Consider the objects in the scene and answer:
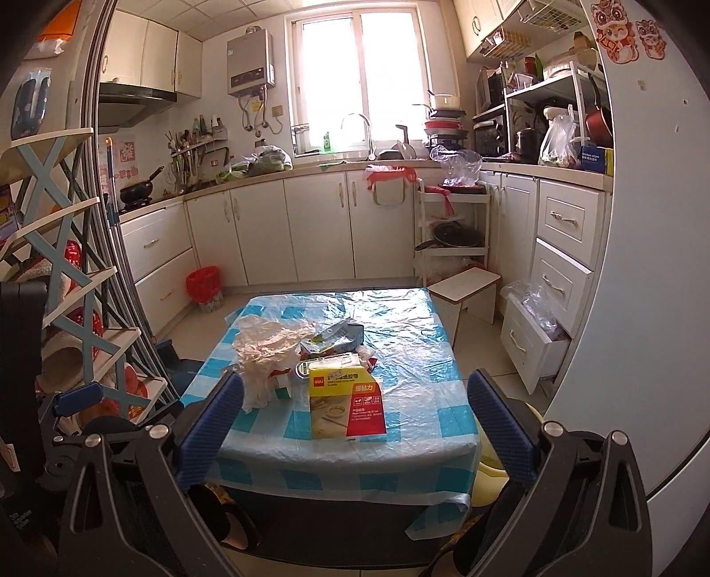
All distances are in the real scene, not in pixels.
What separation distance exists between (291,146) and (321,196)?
72.7cm

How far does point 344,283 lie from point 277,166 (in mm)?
847

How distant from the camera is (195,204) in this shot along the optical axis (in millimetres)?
1536

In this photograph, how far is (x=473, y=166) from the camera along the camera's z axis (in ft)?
3.489

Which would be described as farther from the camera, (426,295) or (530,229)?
(530,229)

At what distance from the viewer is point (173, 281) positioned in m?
1.454

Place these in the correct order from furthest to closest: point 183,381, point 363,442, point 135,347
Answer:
1. point 183,381
2. point 135,347
3. point 363,442

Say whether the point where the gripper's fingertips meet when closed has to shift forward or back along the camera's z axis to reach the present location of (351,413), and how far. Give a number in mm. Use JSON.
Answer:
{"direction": "forward", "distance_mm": 222}

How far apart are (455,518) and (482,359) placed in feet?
2.883

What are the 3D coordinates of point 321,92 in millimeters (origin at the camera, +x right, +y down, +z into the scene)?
(-265, -1613, 1702)

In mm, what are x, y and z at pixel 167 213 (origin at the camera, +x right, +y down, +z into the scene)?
(-1179, -531, 1368)

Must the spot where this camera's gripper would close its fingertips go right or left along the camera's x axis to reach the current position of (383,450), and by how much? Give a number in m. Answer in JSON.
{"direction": "right", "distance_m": 0.036}

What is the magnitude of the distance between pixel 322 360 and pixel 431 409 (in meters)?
0.183

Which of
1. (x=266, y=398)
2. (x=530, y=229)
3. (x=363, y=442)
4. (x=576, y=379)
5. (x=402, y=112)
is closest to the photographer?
(x=363, y=442)

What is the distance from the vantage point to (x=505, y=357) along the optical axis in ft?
3.398

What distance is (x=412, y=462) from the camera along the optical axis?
0.986 ft

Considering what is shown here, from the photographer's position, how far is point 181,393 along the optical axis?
95.1cm

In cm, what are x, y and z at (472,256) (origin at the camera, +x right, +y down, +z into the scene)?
(62.7, -21.7, 135.2)

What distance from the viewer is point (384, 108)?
167.4 centimetres

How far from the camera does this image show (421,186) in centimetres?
120.5

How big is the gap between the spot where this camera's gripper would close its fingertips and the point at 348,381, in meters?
0.262

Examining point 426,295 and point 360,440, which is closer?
point 360,440

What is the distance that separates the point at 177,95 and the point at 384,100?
1648 millimetres

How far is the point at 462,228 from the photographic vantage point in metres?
1.368

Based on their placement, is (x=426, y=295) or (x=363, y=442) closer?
(x=363, y=442)

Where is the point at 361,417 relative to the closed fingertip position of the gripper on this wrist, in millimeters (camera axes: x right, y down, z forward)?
(8, 127, 218)

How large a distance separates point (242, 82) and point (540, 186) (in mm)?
2056
